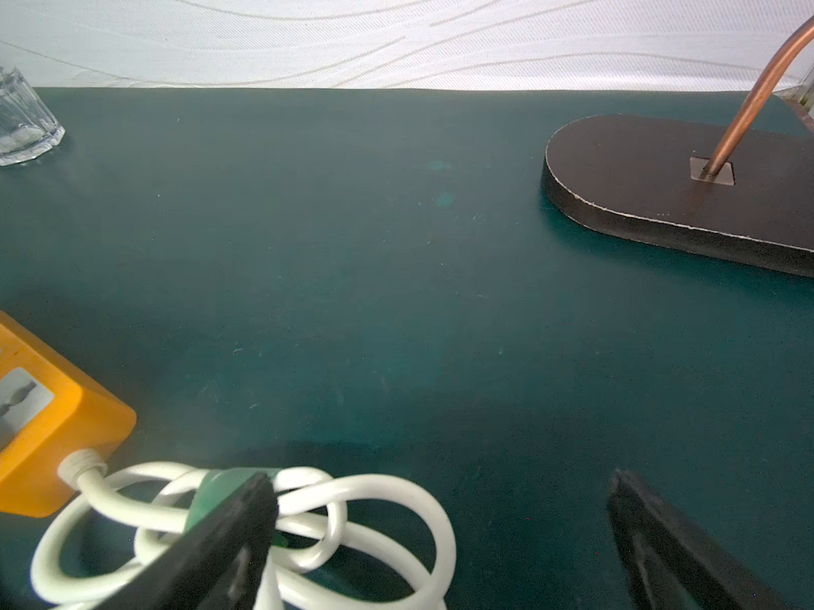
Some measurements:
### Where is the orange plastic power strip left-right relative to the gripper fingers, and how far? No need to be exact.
166 mm to the left or so.

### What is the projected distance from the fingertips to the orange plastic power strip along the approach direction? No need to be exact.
Around 54 mm forward.

